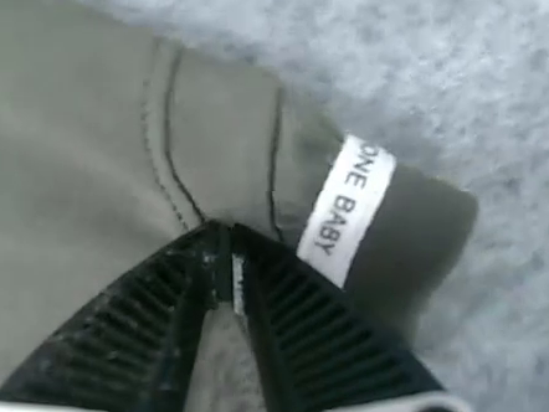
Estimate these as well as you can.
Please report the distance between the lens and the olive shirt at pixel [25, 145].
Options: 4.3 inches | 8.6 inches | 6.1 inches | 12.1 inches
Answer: 4.3 inches
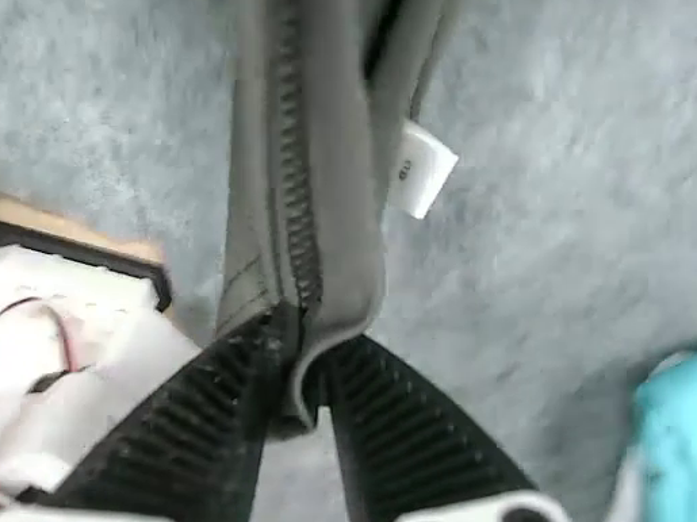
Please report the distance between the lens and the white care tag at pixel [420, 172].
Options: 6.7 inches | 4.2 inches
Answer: 6.7 inches
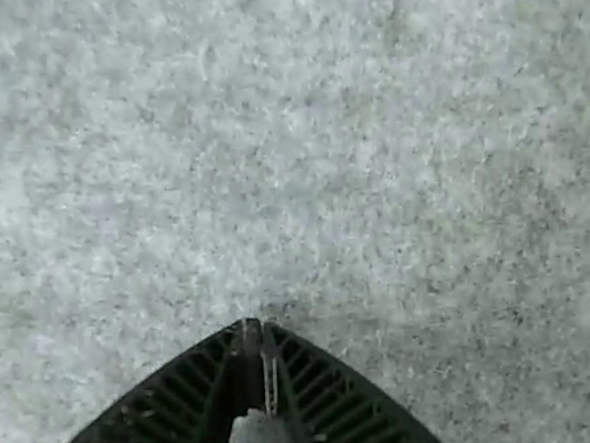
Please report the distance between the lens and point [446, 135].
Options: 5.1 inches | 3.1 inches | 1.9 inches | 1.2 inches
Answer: 5.1 inches
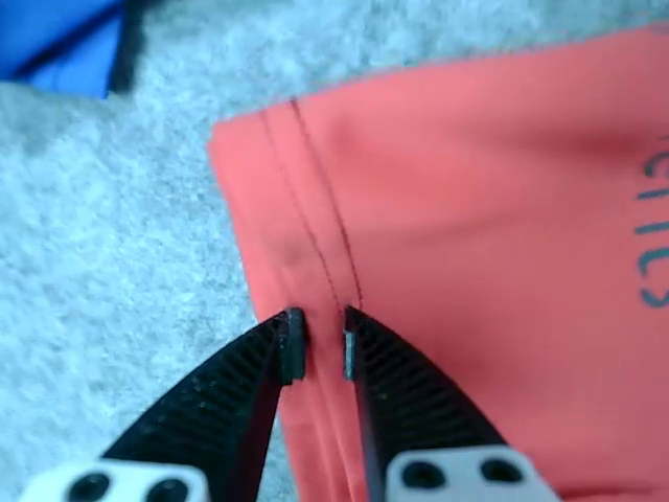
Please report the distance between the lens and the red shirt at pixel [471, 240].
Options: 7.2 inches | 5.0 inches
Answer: 5.0 inches
